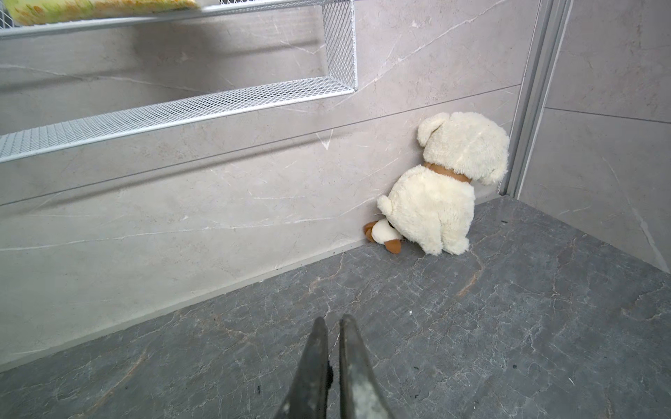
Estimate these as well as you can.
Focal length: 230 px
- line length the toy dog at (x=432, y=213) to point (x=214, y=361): 390 mm
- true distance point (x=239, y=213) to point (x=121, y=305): 257 mm
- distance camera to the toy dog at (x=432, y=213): 399 mm
